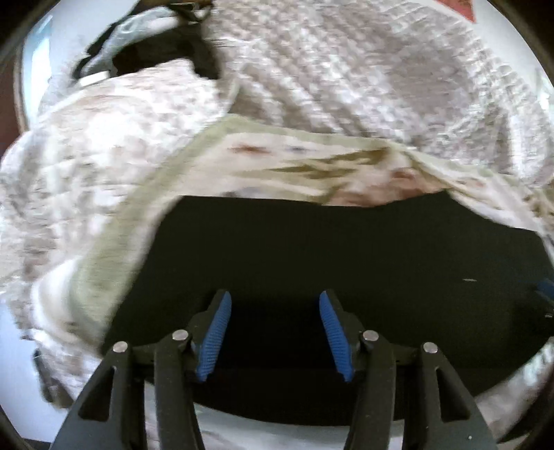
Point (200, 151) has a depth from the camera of 0.281 m.
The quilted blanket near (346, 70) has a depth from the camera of 0.364 m.
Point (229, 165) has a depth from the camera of 0.261 m.
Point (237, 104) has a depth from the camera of 0.430 m.
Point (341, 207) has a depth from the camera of 0.193 m.
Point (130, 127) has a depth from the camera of 0.197 m.
